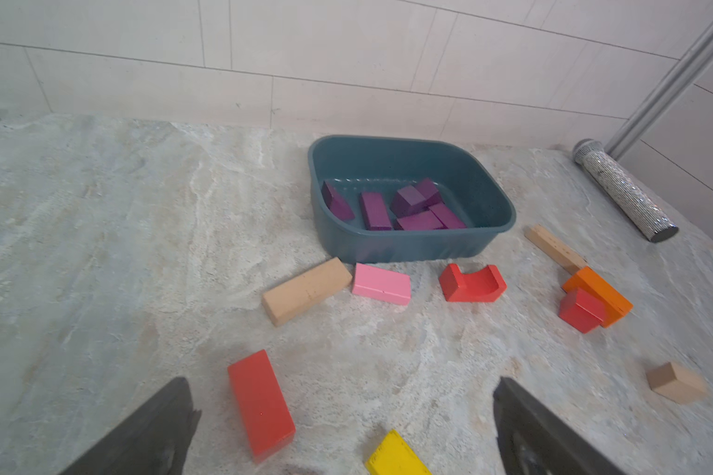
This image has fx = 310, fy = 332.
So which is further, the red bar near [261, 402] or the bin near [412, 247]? The bin.
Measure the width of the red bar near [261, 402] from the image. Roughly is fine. 3 centimetres.
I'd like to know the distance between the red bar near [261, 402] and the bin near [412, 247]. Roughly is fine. 19 centimetres.
